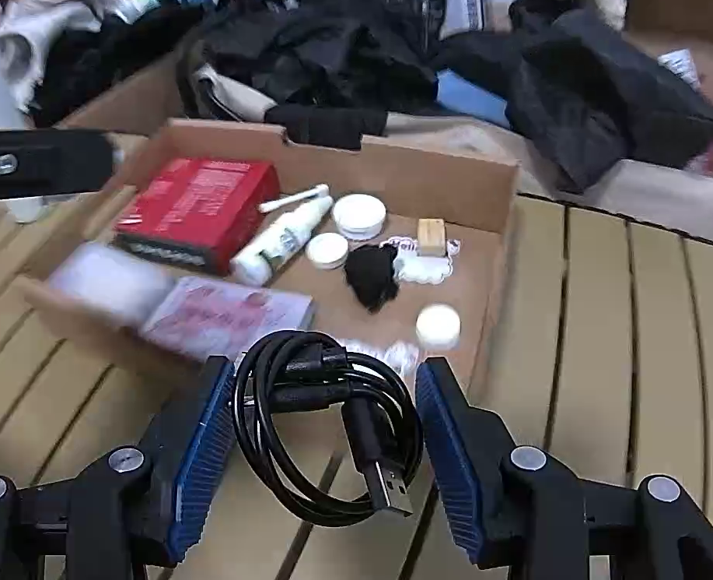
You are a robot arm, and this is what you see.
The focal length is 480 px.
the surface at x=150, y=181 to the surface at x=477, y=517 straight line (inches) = 16.0
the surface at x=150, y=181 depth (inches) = 15.5
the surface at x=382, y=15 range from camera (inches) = 26.0
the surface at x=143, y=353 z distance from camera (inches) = 10.4
